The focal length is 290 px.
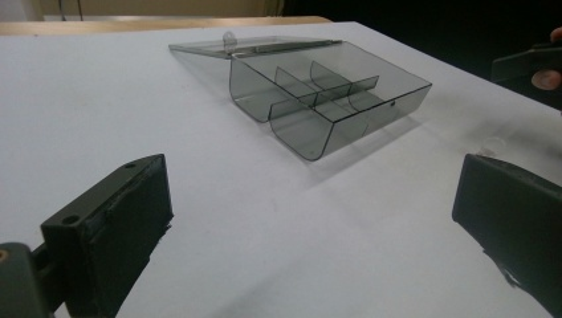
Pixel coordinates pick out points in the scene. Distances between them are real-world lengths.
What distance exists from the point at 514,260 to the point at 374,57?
12.97 inches

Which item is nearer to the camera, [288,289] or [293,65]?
[288,289]

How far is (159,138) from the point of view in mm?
221

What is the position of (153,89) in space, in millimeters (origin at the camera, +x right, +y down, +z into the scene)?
(-121, -66, 272)

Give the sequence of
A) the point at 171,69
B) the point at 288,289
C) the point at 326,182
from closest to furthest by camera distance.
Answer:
1. the point at 288,289
2. the point at 326,182
3. the point at 171,69

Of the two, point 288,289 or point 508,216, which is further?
point 288,289

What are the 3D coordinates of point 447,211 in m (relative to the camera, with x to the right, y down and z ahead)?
(0.131, 0.041, 0.226)

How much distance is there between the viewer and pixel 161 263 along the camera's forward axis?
14.8 cm

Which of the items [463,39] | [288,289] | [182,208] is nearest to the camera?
[288,289]

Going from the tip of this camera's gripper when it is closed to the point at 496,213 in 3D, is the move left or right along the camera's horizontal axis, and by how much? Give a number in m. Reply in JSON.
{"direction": "right", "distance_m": 0.040}

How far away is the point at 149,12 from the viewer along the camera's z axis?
1.435 meters

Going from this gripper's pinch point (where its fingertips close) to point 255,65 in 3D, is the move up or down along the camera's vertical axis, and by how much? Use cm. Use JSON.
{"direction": "up", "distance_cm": 9.5}

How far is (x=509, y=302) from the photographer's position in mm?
174

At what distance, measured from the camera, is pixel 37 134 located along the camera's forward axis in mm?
197

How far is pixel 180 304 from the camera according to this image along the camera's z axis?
0.135m

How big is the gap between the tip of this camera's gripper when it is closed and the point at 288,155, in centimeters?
12.7

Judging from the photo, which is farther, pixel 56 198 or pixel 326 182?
pixel 326 182

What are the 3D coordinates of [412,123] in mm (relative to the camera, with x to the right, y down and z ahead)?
(152, -41, 330)

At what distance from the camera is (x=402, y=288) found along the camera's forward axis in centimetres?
16.6

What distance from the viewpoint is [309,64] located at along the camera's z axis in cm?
34.5

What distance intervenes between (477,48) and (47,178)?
43.04 inches

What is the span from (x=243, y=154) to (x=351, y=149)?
103 mm

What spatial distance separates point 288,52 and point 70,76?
0.209 metres

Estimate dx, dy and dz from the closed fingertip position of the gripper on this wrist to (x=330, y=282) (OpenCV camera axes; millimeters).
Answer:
(18, 67, 48)

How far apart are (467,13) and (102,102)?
1.047 metres

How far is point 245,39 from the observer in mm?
423

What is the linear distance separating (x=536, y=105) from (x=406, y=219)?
42.8 centimetres
